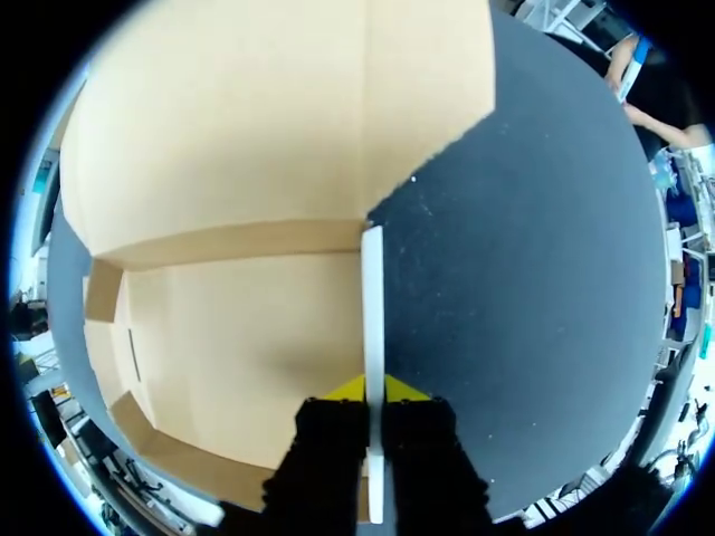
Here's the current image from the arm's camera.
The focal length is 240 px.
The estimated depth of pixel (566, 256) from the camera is 11.8 centimeters.
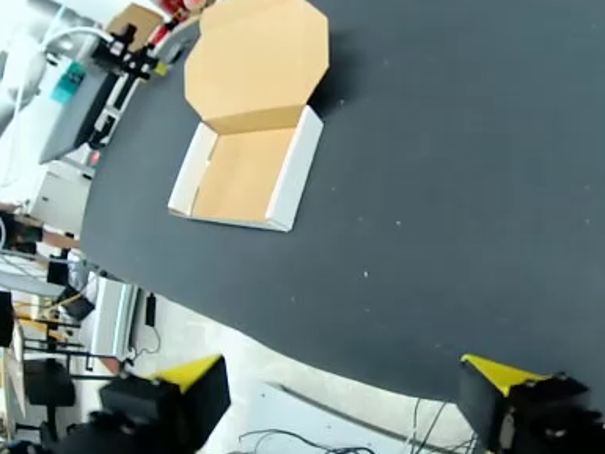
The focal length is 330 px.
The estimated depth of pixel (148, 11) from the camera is 118.3 centimeters.
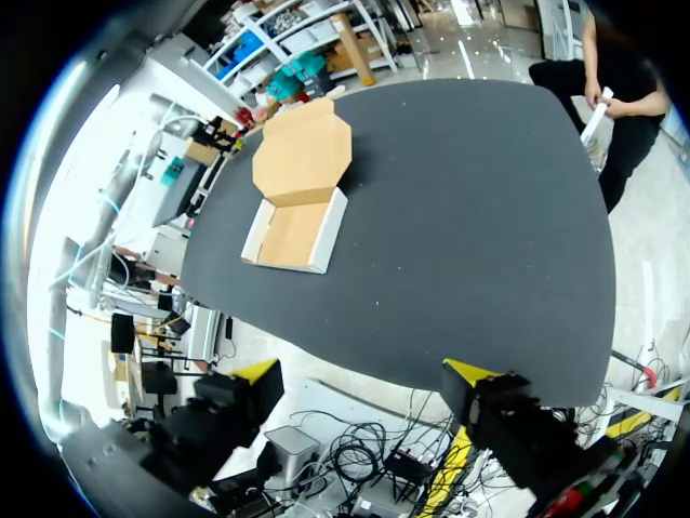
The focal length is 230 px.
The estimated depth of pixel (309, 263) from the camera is 33.8 centimeters.
